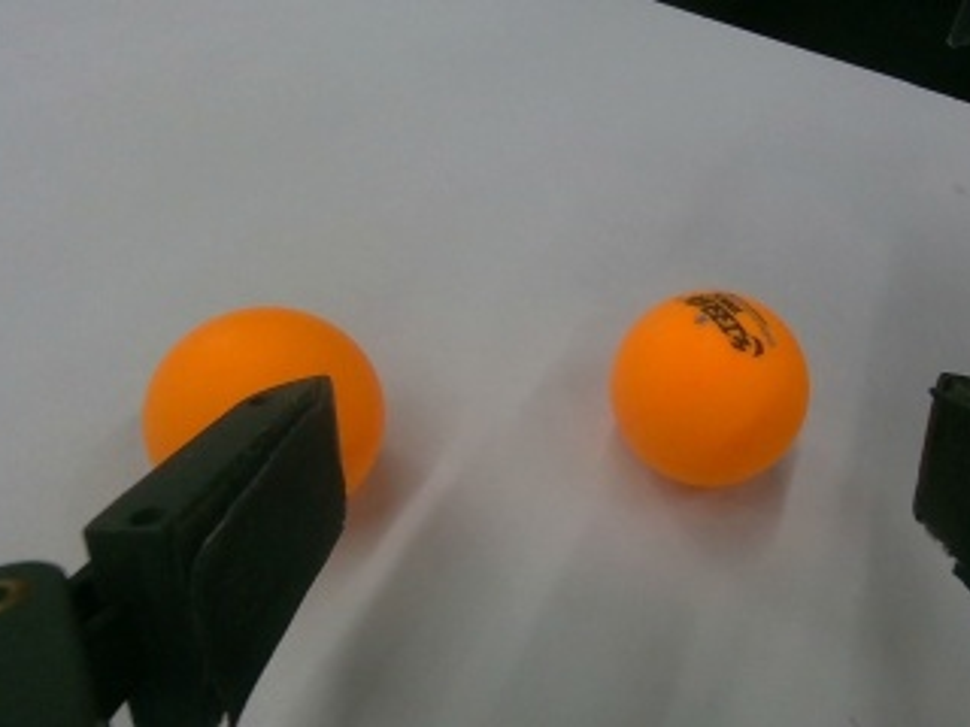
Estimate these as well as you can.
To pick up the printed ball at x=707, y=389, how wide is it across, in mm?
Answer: 37 mm.
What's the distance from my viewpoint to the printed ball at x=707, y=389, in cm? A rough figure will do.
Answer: 12 cm.
